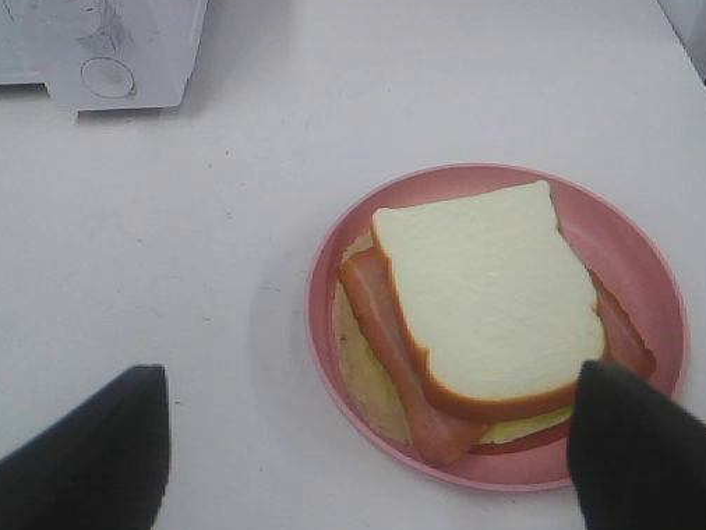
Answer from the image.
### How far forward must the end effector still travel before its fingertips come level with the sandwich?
About 215 mm

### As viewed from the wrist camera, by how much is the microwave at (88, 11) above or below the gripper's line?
45 mm up

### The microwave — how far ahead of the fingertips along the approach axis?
About 362 mm

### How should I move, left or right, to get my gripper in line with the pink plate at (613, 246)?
Right

